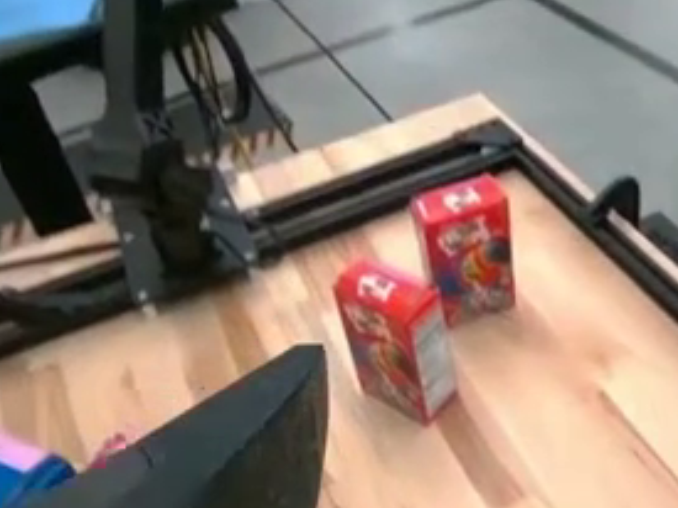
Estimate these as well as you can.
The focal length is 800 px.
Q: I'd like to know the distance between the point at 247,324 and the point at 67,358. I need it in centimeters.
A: 17.0 centimeters
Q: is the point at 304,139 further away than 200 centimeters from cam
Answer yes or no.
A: yes
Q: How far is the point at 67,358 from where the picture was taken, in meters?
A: 0.790 meters
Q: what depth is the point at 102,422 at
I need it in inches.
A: 28.2 inches
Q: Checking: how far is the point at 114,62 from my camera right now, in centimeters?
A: 73.1 centimeters
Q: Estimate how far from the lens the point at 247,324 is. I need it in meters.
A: 0.777 meters
